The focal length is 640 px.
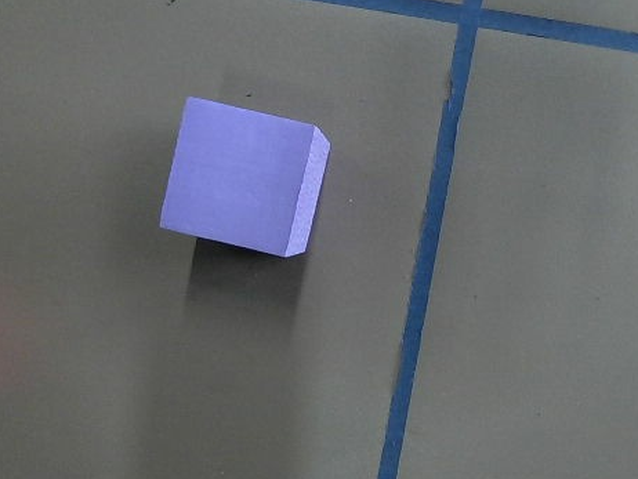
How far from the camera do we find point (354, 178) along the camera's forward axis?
1.127 feet

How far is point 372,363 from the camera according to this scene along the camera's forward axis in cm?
34.4

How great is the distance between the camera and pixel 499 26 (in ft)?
1.09

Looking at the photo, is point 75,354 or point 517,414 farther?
point 75,354

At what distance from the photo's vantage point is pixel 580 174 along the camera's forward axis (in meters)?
0.33

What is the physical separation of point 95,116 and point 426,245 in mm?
192

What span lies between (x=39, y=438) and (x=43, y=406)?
1.8 centimetres

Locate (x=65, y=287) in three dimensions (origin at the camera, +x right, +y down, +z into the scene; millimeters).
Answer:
(-139, 27, 363)

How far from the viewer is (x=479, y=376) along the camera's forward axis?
33.7cm

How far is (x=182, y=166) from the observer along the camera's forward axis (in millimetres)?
292

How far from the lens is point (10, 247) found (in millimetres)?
366

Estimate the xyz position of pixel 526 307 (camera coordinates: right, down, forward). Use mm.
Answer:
(111, 36, 334)

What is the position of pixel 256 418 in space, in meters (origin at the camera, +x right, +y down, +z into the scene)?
(-0.034, 0.099, 0.351)

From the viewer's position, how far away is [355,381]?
34.5 centimetres

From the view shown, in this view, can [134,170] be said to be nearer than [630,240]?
No

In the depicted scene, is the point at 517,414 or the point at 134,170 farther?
the point at 134,170

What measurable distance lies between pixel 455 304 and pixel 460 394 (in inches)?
1.93

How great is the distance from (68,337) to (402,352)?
18.4 cm

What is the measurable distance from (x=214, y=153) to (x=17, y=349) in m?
0.17

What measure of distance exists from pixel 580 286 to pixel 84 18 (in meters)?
0.30

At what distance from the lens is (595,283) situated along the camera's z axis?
32.9cm
